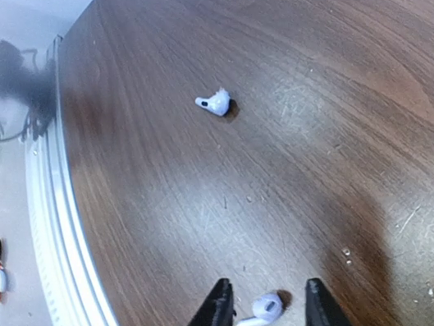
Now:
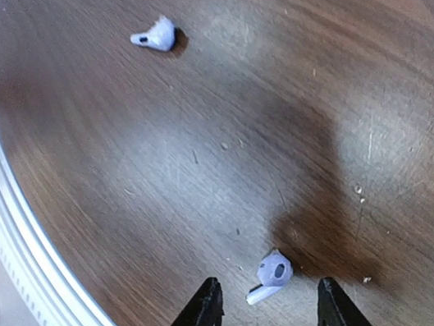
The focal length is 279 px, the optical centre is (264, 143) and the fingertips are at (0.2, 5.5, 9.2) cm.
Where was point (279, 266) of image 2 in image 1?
[271, 303]
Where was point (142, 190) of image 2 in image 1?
[177, 220]
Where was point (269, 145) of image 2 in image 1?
[283, 205]
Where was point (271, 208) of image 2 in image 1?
[274, 254]
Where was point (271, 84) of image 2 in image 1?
[294, 157]
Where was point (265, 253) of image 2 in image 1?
[261, 291]
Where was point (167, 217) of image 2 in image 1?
[192, 245]
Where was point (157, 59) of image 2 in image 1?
[213, 121]
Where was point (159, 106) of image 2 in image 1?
[207, 157]
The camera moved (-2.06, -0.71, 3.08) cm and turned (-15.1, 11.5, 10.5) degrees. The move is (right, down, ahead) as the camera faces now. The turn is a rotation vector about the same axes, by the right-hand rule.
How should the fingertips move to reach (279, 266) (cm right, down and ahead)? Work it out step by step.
In image 1: (271, 303)
Lens distortion: too large to triangulate
Depth ~ 11.6 cm
Right of the camera ~ 0.6 cm
Down from the camera ~ 5.5 cm
From the fingertips = (right, down, depth) - fingertips = (0.6, 5.5, 11.6) - (0.2, 5.5, 9.2) = (0.4, 0.0, 2.4) cm
Is that point where the fingertips would close? no
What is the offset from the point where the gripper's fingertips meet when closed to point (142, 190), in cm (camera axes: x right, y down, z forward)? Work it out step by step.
In image 1: (177, 220)
Lens distortion: too large to triangulate
Depth ~ 14.4 cm
Right of the camera ~ -6.8 cm
Down from the camera ~ 2.6 cm
From the fingertips = (right, down, depth) - fingertips = (-6.8, 2.6, 14.4) - (0.2, 5.5, 9.2) = (-7.0, -2.9, 5.2) cm
Is that point where the fingertips would close? no
